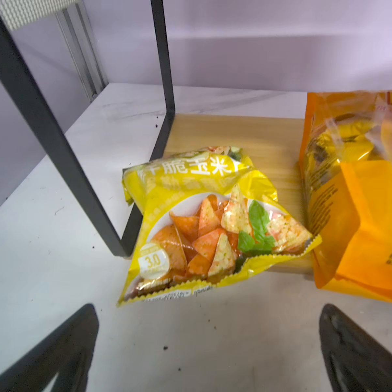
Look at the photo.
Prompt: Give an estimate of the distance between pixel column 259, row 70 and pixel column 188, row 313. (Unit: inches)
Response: 14.4

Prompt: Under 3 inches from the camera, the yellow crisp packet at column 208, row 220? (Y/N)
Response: N

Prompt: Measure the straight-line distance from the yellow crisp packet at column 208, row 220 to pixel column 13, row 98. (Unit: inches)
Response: 4.0

